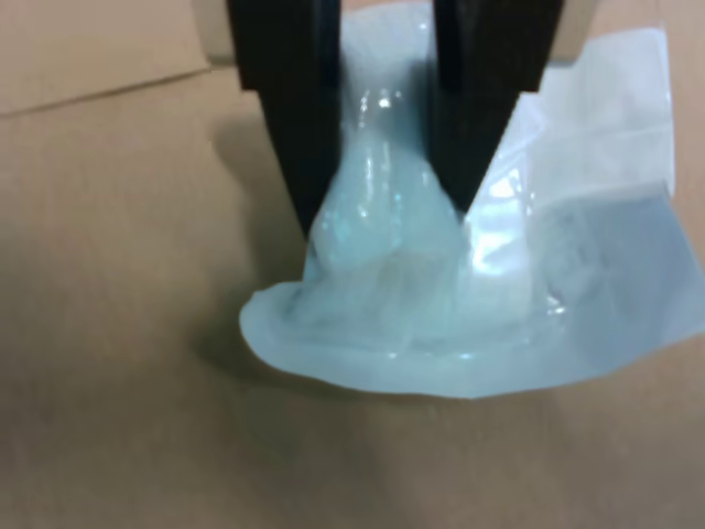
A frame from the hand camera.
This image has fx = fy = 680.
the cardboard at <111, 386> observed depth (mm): 116
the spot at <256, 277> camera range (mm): 129
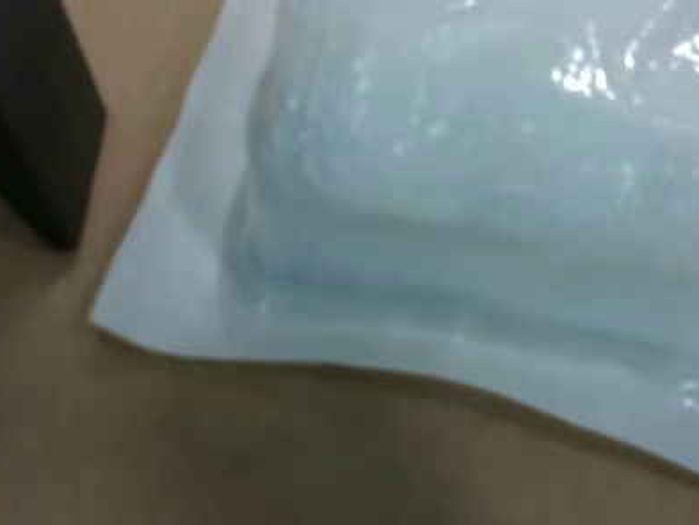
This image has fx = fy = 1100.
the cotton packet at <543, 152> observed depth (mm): 96
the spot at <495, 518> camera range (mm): 107
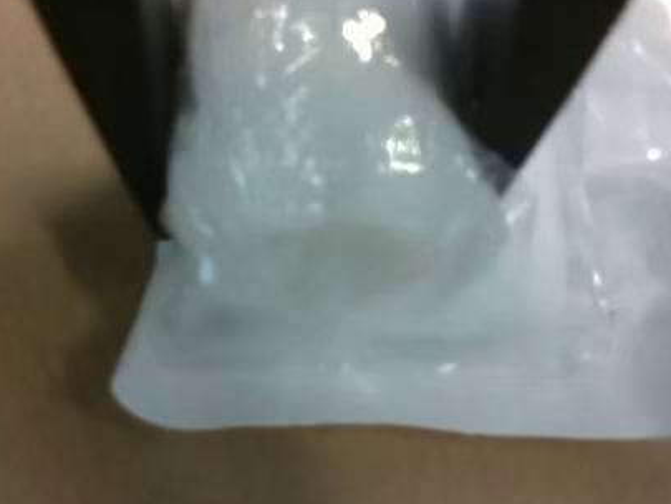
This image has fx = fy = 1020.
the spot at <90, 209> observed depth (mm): 120
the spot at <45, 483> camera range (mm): 105
